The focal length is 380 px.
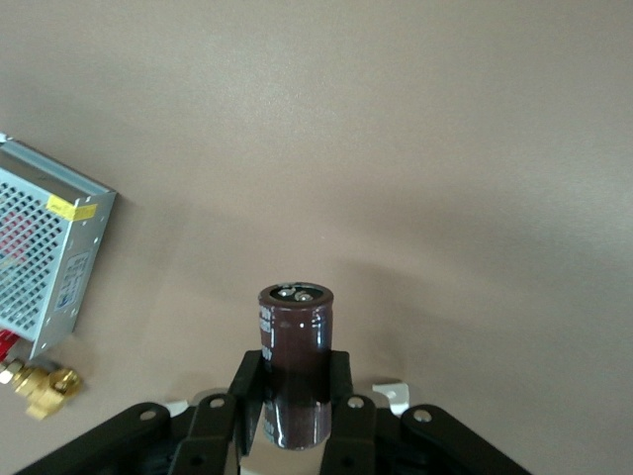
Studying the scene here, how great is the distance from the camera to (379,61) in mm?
234

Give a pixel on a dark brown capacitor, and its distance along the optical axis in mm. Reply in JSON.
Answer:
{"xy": [295, 332], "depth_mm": 145}

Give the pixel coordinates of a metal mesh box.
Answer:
[45,248]

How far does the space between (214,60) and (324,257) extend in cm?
14.8

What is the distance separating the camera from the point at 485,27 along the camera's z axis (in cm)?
22.2

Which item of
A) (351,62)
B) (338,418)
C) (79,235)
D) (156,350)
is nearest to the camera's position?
(338,418)

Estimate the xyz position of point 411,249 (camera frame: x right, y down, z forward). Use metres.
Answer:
(0.062, 0.005, 0.257)

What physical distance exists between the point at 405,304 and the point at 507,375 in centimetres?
9.0

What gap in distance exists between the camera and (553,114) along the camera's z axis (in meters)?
0.228

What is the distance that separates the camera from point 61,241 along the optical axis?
0.813ft

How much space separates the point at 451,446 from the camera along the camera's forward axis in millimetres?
96

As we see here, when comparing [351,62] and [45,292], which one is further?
[45,292]

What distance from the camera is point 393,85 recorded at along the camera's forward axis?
9.28 inches

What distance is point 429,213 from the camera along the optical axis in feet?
0.822

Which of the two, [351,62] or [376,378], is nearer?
[351,62]

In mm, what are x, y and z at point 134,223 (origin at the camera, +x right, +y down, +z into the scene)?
(-136, -14, 279)

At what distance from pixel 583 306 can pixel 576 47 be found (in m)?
0.160

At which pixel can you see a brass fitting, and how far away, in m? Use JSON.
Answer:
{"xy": [40, 389], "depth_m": 0.297}

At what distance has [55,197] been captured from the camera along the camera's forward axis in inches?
9.46

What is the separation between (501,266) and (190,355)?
0.779 ft
